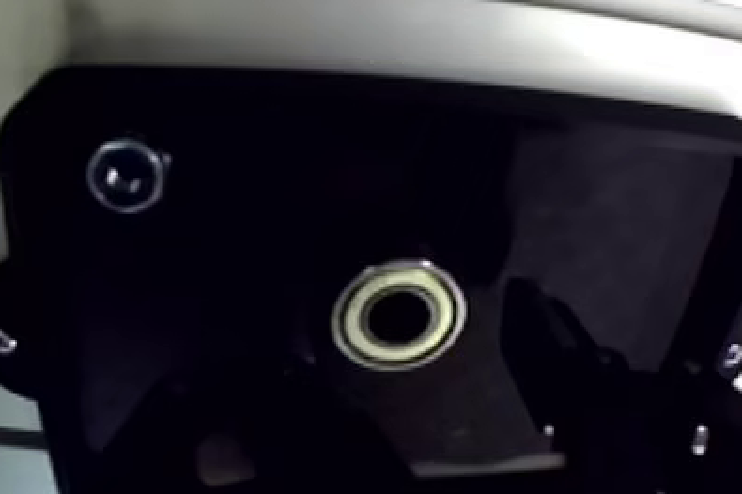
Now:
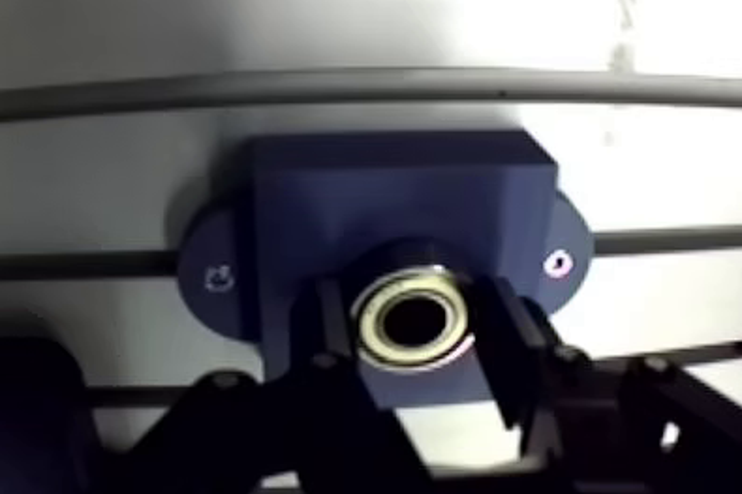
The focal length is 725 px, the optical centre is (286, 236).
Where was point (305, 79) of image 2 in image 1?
out of view
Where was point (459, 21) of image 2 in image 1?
out of view
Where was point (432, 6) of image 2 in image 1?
out of view
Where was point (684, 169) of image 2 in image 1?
out of view
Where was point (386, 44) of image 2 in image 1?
out of view
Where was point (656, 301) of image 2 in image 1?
out of view
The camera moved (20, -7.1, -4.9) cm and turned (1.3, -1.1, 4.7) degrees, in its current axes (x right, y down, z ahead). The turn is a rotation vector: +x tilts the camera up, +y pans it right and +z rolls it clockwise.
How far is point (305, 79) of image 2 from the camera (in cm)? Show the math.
Same point in image 1: out of view, so can't triangulate
Depth ≈ 18.5 cm
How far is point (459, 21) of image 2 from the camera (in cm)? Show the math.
Same point in image 1: out of view, so can't triangulate
Depth ≈ 17.3 cm
